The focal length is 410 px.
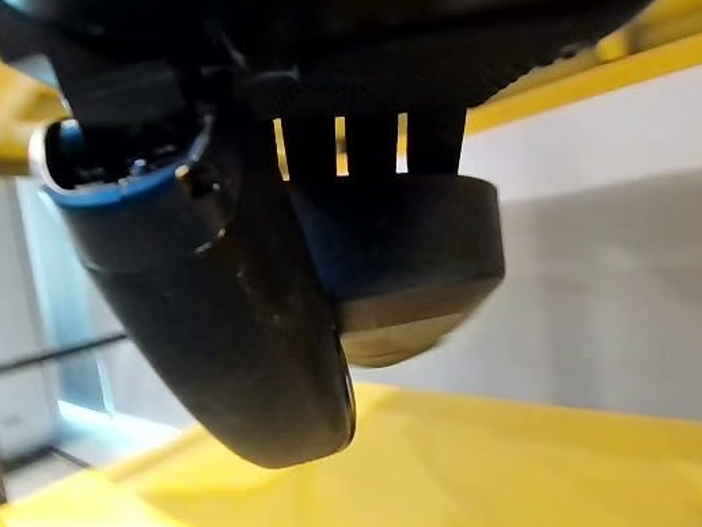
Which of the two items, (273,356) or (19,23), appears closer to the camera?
(19,23)

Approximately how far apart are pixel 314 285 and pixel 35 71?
47 mm

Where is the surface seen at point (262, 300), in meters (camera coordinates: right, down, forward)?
(-0.013, 0.006, 0.061)

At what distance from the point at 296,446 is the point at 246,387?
2.3 centimetres

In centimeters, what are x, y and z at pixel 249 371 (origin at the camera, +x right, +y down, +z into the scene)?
(-1.7, 1.8, 6.8)

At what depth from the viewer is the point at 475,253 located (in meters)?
0.090

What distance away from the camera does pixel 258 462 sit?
0.291ft

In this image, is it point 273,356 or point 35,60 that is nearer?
point 35,60

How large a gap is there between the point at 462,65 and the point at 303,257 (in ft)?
0.121

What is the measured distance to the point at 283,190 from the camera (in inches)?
2.53

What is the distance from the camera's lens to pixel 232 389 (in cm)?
7.0

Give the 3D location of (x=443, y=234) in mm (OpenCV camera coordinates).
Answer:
(20, -6, 88)

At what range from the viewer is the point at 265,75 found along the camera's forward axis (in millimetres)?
52

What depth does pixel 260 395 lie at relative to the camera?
72 mm

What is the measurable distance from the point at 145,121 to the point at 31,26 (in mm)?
15

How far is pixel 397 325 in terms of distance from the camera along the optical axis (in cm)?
8.6

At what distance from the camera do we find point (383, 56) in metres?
0.054

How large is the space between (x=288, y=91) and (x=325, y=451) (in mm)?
72

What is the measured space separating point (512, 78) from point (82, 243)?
6.6 centimetres

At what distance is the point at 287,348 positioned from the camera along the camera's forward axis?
0.219ft

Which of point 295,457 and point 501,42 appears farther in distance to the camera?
point 295,457
